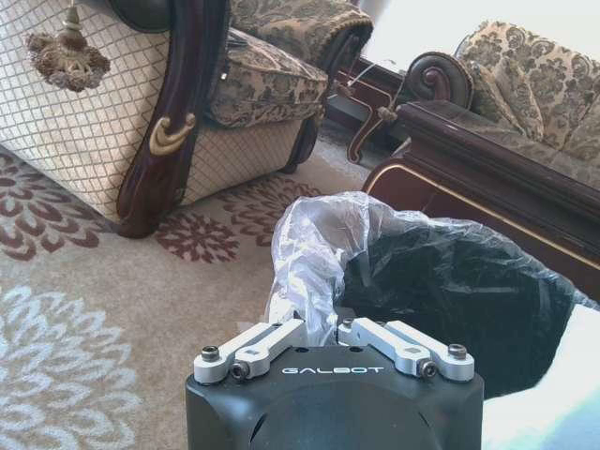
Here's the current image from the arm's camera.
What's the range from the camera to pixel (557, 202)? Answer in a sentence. Pixel (557, 202) appears at a camera distance of 57 cm.
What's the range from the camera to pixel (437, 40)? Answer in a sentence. Pixel (437, 40) appears at a camera distance of 234 cm.
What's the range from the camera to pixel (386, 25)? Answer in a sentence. Pixel (386, 25) appears at a camera distance of 243 cm.
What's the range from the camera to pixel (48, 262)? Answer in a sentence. Pixel (48, 262) appears at a camera distance of 70 cm.
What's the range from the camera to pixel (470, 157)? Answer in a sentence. Pixel (470, 157) appears at a camera distance of 59 cm.
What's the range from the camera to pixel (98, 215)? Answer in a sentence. Pixel (98, 215) appears at a camera distance of 87 cm.
